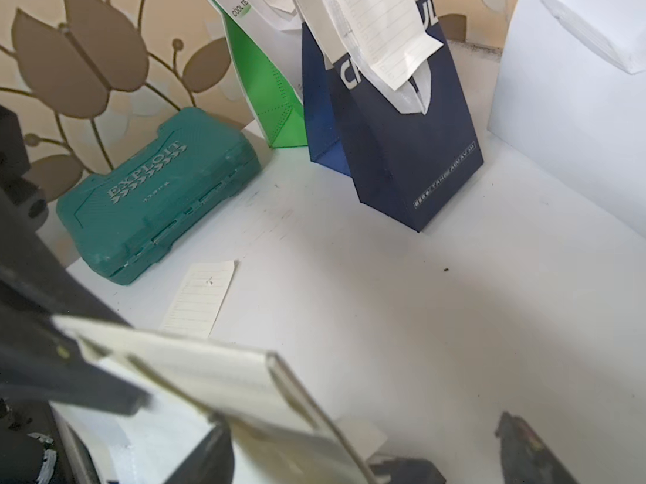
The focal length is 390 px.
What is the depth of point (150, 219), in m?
0.497
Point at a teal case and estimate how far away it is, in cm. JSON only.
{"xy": [126, 213], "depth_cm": 51.5}
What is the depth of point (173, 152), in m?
0.578
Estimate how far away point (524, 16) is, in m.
0.415
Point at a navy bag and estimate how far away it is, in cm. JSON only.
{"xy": [412, 157], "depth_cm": 39.9}
